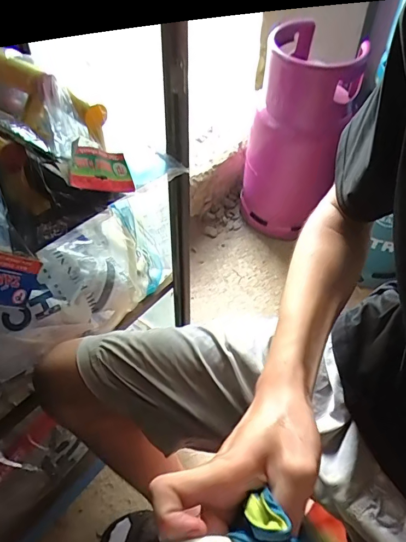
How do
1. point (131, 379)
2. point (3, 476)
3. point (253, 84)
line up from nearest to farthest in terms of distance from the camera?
point (131, 379) → point (3, 476) → point (253, 84)

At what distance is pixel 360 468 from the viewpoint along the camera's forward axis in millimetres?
399

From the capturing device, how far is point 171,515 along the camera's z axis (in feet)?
0.781

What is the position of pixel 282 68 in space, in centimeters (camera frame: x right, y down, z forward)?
(21.6, -54.9, 115.6)

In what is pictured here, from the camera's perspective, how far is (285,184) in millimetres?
1349

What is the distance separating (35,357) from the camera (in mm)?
584

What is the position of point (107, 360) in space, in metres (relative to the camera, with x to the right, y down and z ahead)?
(-0.115, 0.108, 0.514)

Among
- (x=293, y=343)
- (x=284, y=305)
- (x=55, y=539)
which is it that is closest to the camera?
(x=293, y=343)

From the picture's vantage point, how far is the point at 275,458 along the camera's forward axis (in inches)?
10.53

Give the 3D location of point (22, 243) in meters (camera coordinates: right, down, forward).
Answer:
(-0.175, -0.027, 0.413)

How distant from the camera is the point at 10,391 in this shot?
58.5 centimetres

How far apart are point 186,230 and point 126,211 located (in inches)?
3.91

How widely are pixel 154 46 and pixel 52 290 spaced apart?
1.249 feet

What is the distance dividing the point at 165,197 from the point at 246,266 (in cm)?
76.9

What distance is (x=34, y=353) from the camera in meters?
0.581

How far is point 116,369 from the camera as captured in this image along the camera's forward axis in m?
0.507

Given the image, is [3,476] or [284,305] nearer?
[284,305]

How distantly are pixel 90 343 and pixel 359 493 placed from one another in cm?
34.2

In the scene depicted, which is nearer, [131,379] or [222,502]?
[222,502]

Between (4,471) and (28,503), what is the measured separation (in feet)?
0.219

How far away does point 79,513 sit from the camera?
2.882 ft

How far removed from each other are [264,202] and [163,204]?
0.755 meters

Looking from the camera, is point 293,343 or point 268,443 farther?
point 293,343
